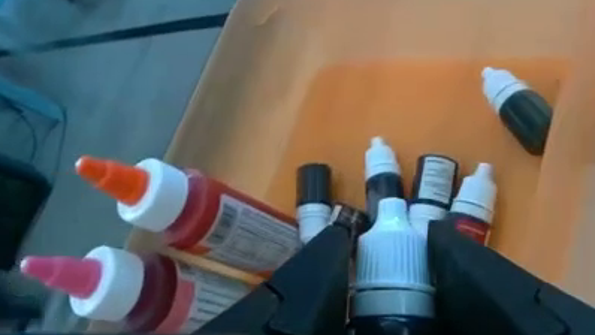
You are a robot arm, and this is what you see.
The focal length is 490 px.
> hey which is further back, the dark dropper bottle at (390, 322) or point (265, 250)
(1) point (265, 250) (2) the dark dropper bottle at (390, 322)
(1) point (265, 250)
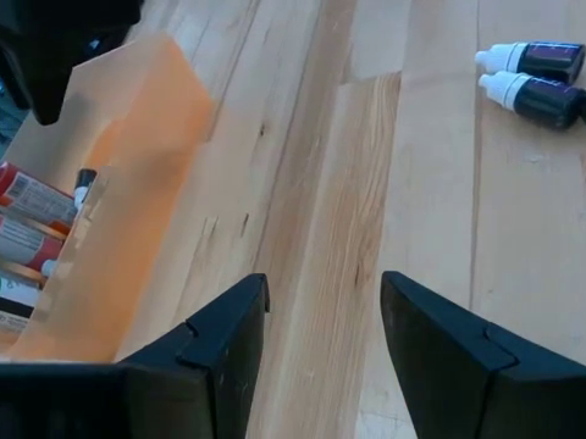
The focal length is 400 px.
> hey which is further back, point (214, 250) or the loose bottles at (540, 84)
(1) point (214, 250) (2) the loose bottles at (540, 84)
(1) point (214, 250)
